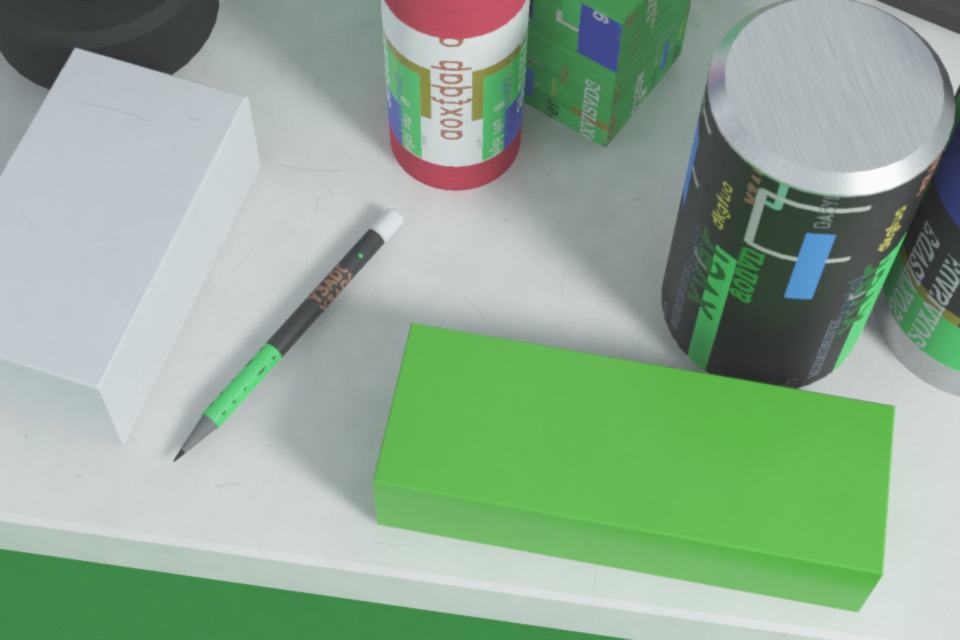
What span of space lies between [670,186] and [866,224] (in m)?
0.134

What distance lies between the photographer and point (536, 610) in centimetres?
50.2

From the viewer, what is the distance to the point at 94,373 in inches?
18.83

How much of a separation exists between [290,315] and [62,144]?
0.090 m

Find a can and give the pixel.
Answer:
(801, 187)

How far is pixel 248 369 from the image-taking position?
1.698ft

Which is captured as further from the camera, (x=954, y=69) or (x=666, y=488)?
(x=954, y=69)

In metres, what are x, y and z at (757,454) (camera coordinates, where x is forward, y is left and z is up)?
(0.476, -0.081, -0.039)

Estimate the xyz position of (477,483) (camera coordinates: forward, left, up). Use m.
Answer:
(0.470, 0.001, -0.047)

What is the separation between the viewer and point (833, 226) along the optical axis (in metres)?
0.433

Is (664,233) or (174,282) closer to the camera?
(174,282)

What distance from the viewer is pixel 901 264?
0.506 metres

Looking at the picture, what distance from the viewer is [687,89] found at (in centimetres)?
58.2

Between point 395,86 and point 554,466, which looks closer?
point 554,466

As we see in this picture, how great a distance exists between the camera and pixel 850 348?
20.39 inches

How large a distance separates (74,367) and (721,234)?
0.192 metres

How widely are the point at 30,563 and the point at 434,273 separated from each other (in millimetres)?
985

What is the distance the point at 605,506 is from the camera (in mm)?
468
